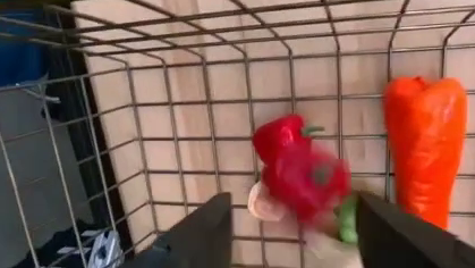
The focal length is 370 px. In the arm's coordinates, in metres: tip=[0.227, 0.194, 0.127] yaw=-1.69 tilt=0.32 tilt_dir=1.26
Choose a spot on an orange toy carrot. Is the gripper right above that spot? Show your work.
Orange toy carrot: pixel (425, 105)
Going straight down, the gripper lands at: (344, 115)
Offset right in the image ≈ 0.042 m
Offset up in the image ≈ 0.015 m
Image right, in the arm's axes = (cos(yaw), sin(yaw)) = (cos(-1.69), sin(-1.69)) = (-0.119, -0.993)
Image up, in the arm's axes = (-sin(yaw), cos(yaw)) = (0.993, -0.119)
Move = offset right * image right + offset up * image up = 0.042 * (-0.119, -0.993) + 0.015 * (0.993, -0.119) = (0.010, -0.043) m
Target = tip + move = (0.227, 0.194) + (0.010, -0.043) = (0.237, 0.151) m
Length of the move = sqrt(0.010^2 + (-0.043)^2) = 0.044 m
Lined up (within 0.02 m)? 0.044 >= 0.02, so no
